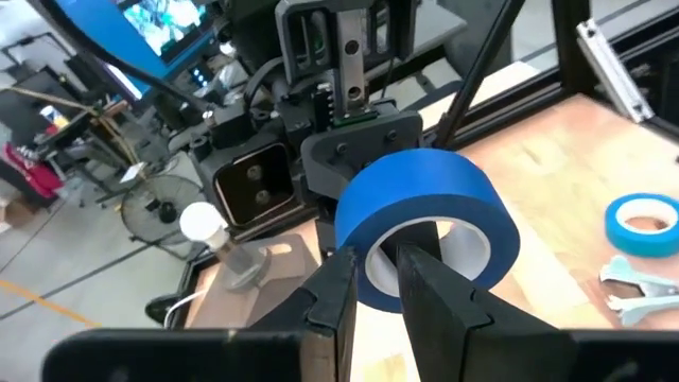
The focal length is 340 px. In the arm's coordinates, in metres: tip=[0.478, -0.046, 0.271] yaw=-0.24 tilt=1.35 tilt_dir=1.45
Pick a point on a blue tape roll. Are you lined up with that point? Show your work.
Blue tape roll: at (640, 243)
Where the gripper would land, going straight down: (373, 254)
Error right in the image ≈ 0.171 m
Error up in the image ≈ 0.151 m
Image right, in the arm's axes = (cos(yaw), sin(yaw)) = (cos(-0.24), sin(-0.24)) = (0.971, -0.238)
Image up, in the arm's axes = (-sin(yaw), cos(yaw)) = (0.238, 0.971)
Move = error right × image right + error up × image up = 0.171 × (0.971, -0.238) + 0.151 × (0.238, 0.971) = (0.202, 0.106) m
Target = tip + move = (0.478, -0.046) + (0.202, 0.106) = (0.680, 0.060) m
Length of the move = √(0.202² + 0.106²) = 0.228 m
Lined up (within 0.02 m)? 0.228 ≥ 0.02, so no
